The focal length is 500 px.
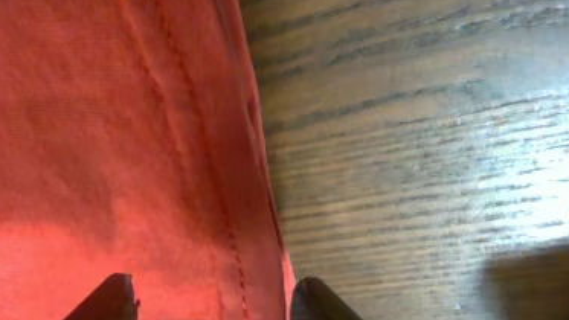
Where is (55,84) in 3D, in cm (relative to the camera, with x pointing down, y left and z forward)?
(-1.5, 4.6, 9.3)

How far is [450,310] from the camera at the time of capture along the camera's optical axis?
11.7 centimetres

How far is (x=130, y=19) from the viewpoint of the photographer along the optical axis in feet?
0.283

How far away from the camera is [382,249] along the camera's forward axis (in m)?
0.111

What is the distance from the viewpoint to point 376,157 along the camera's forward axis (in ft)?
0.330

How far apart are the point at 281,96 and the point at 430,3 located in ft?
0.100

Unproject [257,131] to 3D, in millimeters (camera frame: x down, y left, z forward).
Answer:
(-6, 6, 98)

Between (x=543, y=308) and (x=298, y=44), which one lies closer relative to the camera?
(x=298, y=44)

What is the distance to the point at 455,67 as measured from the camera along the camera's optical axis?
0.091 m

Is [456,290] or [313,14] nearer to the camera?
[313,14]

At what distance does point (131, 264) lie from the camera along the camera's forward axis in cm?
11.4

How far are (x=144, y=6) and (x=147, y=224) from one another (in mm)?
48

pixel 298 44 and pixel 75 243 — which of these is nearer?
pixel 298 44

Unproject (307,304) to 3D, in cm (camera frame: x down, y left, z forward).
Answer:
(2.4, -0.3, 8.6)

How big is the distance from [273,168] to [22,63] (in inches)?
2.16

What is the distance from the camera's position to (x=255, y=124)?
9.7 centimetres

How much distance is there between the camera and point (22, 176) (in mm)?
103

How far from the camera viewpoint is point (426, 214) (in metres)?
0.106
